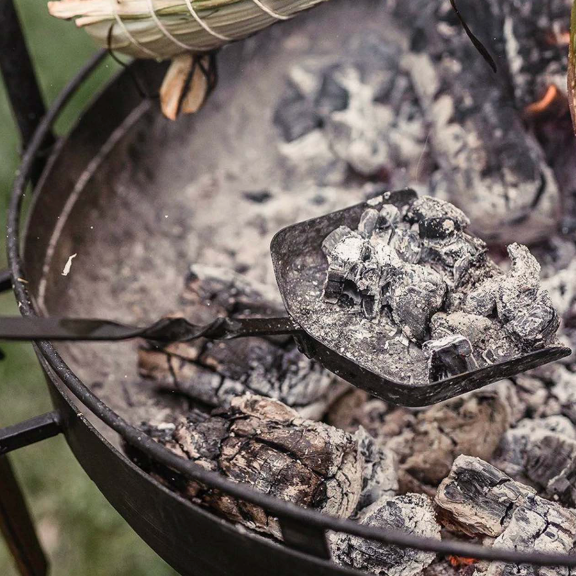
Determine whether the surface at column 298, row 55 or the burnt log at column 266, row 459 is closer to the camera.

burnt log at column 266, row 459

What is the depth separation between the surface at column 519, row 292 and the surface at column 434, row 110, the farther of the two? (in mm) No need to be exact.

170

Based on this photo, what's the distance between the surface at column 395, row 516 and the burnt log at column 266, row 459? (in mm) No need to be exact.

69

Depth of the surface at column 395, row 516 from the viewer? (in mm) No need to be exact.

663

